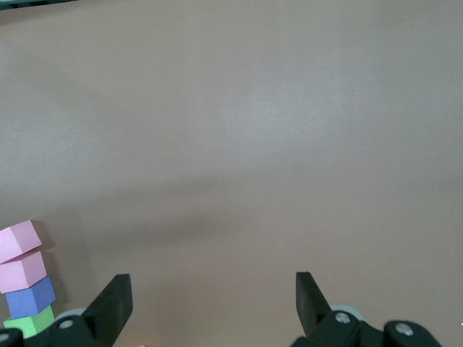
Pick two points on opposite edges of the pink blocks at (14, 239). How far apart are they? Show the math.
Actual size ≈ 6.1 cm
Edges: (8, 227), (21, 254)
Size in pixels = sqrt((21 - 8)^2 + (254 - 227)^2) = 30 px
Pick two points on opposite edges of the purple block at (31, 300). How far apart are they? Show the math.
Actual size ≈ 5.8 cm
Edges: (27, 288), (37, 313)
Size in pixels = sqrt((37 - 27)^2 + (313 - 288)^2) = 27 px
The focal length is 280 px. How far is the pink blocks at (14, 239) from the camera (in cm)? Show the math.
Depth = focal length * actual size / size in pixels = 280 * 6.1 / 30 = 56.9 cm
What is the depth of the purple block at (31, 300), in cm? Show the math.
Depth = focal length * actual size / size in pixels = 280 * 5.8 / 27 = 60.1 cm
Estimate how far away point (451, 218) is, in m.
0.621
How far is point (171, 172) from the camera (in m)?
0.621
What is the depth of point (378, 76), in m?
0.588
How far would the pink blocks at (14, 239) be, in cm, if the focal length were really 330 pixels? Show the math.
Depth = focal length * actual size / size in pixels = 330 * 6.1 / 30 = 67.1 cm
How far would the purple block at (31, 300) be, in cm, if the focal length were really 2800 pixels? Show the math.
Depth = focal length * actual size / size in pixels = 2800 * 5.8 / 27 = 601.5 cm
